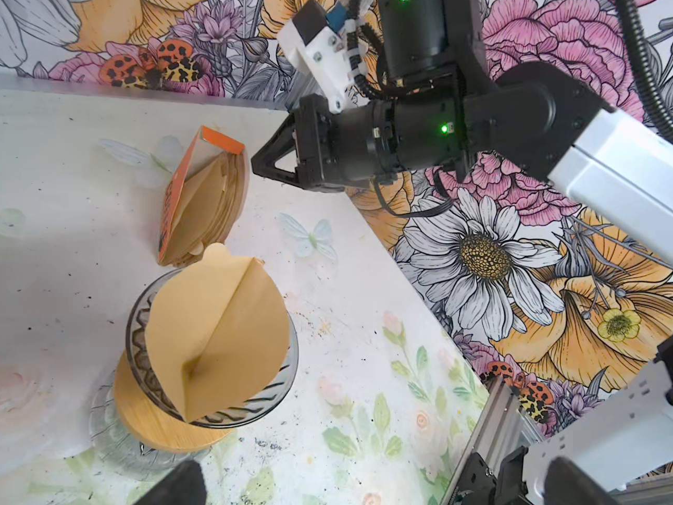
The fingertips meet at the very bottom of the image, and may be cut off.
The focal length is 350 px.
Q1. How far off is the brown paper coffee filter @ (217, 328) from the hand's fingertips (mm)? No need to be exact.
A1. roughly 218 mm

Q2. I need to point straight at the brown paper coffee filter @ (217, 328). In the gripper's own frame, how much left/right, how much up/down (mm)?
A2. 121 mm left, 66 mm down

